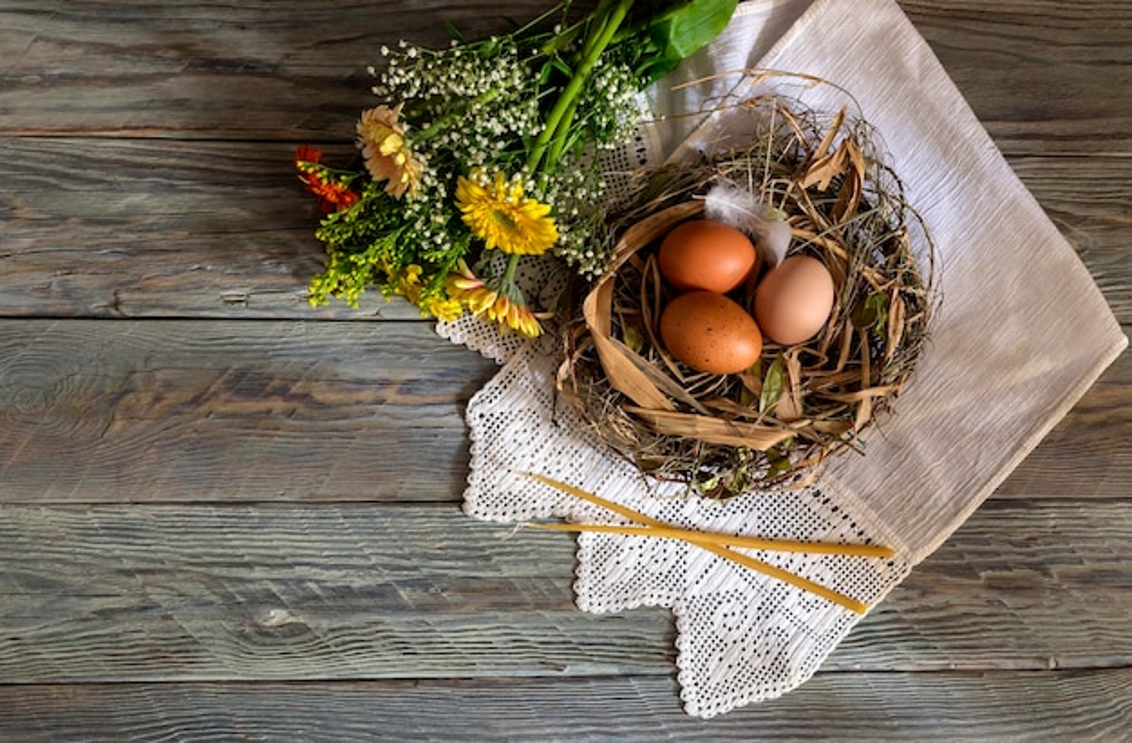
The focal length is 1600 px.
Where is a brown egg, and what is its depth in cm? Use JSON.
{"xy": [711, 333], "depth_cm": 88.5}
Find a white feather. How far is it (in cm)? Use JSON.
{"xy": [751, 219], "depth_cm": 91.8}
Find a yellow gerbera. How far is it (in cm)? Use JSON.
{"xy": [505, 214], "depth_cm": 88.6}
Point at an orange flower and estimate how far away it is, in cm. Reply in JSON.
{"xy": [387, 150], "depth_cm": 87.7}
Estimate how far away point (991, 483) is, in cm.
99.4
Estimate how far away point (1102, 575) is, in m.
1.033
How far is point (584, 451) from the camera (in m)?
0.999
